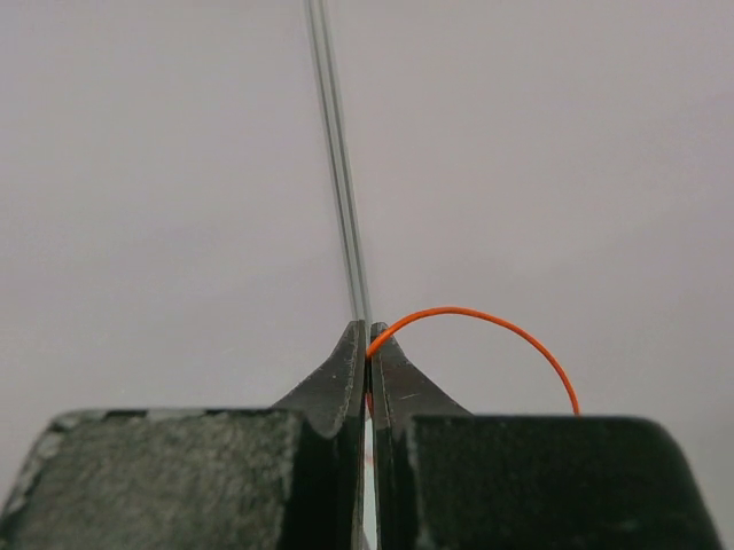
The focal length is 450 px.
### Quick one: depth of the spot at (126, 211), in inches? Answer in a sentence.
In camera coordinates, the spot at (126, 211) has a depth of 26 in.

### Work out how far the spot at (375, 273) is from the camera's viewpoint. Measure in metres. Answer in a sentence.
Relative to the camera, the spot at (375, 273) sits at a depth of 0.98 m.

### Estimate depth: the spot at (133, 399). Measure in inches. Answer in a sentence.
From the viewpoint of this photo, the spot at (133, 399) is 28 in away.

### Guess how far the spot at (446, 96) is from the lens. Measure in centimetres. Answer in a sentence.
The spot at (446, 96) is at a depth of 71 cm.

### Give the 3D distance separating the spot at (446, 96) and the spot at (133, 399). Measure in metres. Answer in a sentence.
distance from the spot at (446, 96) to the spot at (133, 399) is roughly 0.70 m

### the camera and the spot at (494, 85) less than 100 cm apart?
yes

